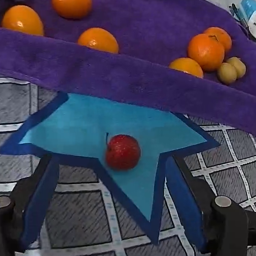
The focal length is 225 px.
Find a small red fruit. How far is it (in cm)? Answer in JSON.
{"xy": [123, 152], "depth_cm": 13.3}
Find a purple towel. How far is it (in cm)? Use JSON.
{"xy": [134, 80], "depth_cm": 16.1}
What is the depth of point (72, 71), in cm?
15.2
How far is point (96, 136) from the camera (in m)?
0.152
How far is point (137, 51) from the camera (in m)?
0.216
